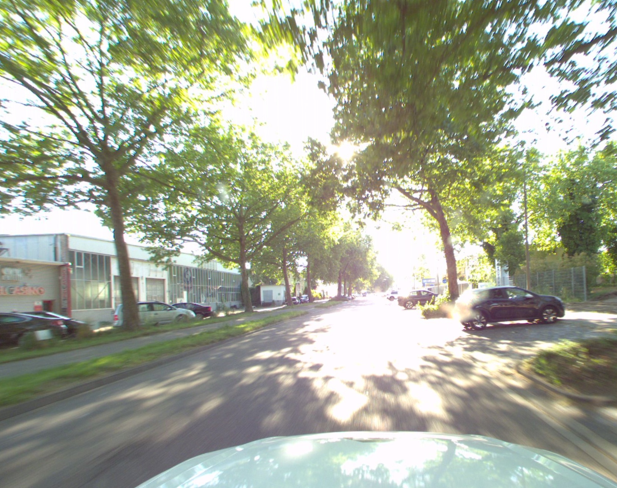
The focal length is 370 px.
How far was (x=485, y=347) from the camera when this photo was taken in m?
8.42

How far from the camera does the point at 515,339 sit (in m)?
8.85

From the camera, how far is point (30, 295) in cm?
3013

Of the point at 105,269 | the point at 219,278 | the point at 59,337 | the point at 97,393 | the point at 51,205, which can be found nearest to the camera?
the point at 97,393

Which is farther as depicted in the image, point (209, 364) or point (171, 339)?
point (171, 339)

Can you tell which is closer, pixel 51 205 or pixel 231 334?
pixel 231 334

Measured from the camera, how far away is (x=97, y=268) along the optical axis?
1450 inches

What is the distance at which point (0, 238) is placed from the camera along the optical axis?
113 feet

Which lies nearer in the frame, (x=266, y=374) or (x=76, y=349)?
(x=266, y=374)

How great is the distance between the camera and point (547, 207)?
128ft

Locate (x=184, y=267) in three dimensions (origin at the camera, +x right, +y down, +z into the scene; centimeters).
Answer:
(-1578, 329, 5217)

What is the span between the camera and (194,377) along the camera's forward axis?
7.12 metres

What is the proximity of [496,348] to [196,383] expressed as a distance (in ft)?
21.3

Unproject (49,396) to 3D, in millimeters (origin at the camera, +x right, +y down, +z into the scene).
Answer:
(-4187, 2526, 6610)

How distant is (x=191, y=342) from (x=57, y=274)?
25842mm

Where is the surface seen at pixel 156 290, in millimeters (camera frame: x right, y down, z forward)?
(-17132, 5577, 46247)

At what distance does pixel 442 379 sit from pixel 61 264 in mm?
34117

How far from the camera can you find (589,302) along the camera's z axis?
18500 millimetres

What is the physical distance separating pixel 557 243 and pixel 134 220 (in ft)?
167

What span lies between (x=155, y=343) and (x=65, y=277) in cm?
2529

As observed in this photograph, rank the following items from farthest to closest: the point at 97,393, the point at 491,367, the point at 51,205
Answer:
the point at 51,205 → the point at 97,393 → the point at 491,367

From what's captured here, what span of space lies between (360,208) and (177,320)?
41.5 ft

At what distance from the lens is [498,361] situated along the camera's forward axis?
21.8 feet
